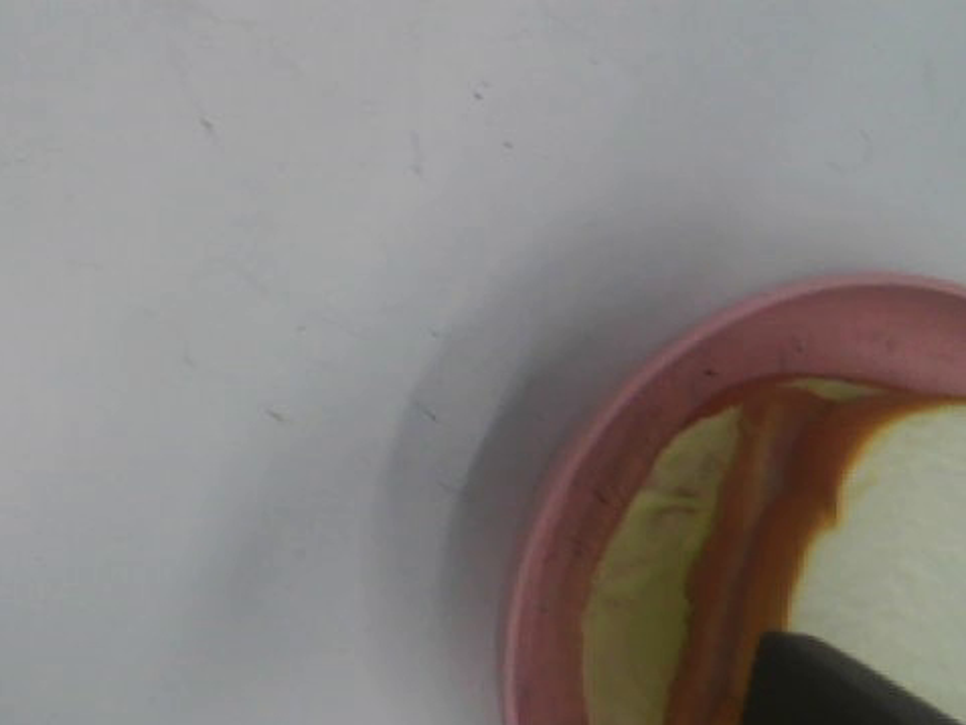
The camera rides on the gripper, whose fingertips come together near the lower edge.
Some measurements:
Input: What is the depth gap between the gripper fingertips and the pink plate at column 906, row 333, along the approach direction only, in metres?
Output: 0.175 m in the pointing direction.
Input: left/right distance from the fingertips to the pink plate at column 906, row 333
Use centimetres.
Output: Roughly 15.9 cm right.
